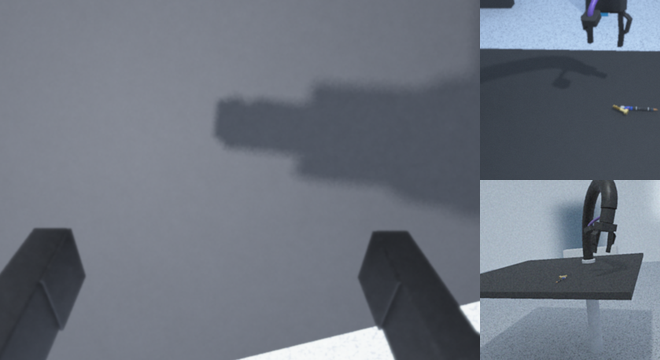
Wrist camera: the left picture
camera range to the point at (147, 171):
8.4 in
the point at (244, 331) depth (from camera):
10.0 in
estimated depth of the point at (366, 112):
7.5 in
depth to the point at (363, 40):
7.0 in
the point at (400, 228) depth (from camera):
8.4 in
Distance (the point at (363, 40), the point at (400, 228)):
4.3 in
